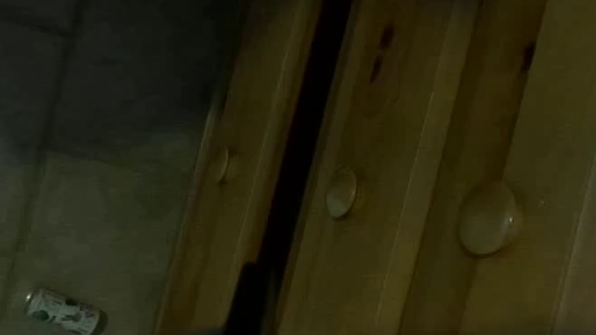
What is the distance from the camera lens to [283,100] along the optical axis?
2.467 feet

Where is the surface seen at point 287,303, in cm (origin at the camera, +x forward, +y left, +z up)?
(66.6, 1.0, -13.8)

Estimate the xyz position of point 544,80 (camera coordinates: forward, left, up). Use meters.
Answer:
(0.408, -0.153, 0.054)

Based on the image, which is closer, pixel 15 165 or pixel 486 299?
pixel 486 299

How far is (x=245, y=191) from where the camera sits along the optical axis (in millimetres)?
757

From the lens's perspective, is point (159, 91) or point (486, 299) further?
point (159, 91)

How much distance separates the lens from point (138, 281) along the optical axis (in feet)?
3.310

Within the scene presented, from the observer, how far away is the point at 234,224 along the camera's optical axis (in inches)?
29.98

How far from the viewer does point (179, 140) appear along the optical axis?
1.031m

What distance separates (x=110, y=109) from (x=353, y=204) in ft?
1.716

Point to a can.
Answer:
[64, 311]

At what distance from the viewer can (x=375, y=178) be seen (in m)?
0.574

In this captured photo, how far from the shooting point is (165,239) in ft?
3.365

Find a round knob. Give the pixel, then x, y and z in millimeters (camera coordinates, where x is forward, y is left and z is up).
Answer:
(488,219), at (415, -121, -33)

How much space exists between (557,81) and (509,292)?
13.2 centimetres

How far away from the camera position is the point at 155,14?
1009 mm

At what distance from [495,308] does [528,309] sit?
0.028 metres

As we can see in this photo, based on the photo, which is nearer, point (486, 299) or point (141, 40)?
point (486, 299)

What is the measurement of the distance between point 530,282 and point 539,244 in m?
0.023
